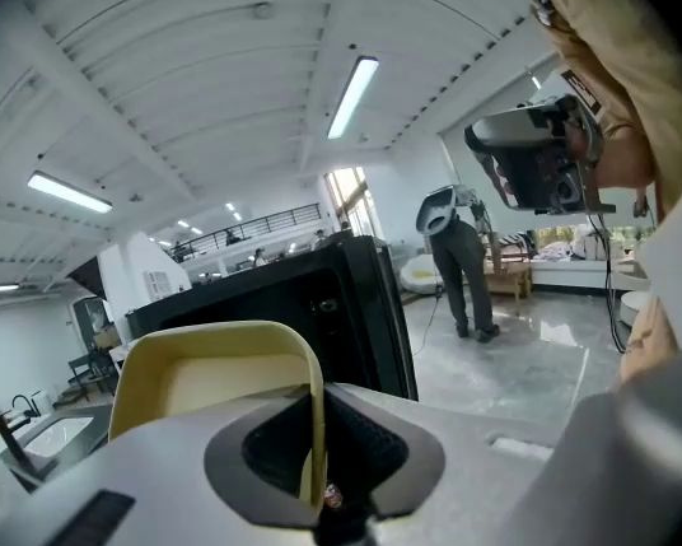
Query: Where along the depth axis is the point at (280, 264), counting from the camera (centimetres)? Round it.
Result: 30 centimetres
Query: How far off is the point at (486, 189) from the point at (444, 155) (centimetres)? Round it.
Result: 87 centimetres
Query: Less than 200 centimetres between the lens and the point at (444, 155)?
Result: No
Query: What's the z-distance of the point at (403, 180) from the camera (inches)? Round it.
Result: 149 inches
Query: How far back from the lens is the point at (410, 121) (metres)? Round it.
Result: 2.87 metres
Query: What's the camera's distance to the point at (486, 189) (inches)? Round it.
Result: 101 inches
